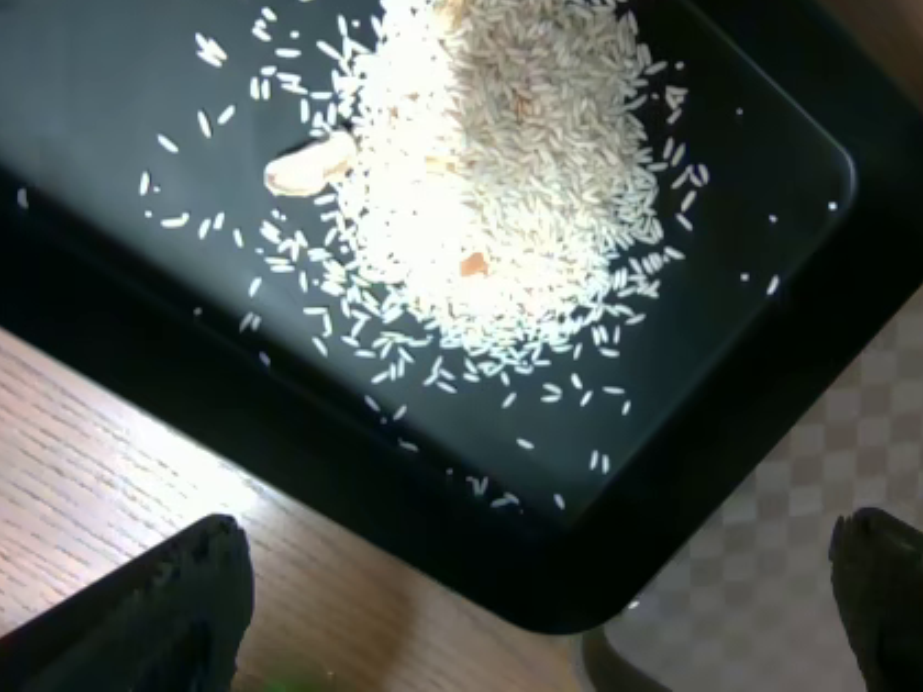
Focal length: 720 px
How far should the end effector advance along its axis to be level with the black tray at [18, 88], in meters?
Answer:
approximately 0.128 m
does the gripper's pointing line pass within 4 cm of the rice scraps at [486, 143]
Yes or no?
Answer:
yes
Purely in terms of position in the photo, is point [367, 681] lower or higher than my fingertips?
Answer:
lower
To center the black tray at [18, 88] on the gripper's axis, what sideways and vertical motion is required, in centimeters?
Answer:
left by 14.2 cm, up by 3.8 cm
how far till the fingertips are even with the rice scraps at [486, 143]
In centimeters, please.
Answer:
approximately 13.6 cm
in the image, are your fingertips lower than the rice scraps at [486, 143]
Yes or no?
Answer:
yes
